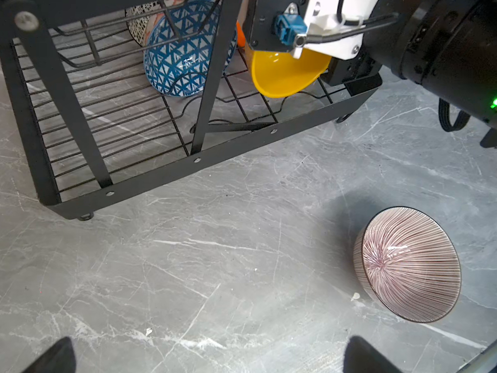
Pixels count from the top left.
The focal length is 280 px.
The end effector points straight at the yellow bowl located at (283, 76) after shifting 7.7 centimeters right and 5.9 centimeters up.
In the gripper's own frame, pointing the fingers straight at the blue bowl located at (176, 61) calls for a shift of 5.0 centimeters left and 6.8 centimeters up.
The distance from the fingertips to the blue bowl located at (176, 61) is 35.3 centimeters.
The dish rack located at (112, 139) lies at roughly 35.3 centimeters from the camera.
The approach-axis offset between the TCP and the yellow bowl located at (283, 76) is 26.5 centimeters.
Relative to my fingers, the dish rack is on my left.
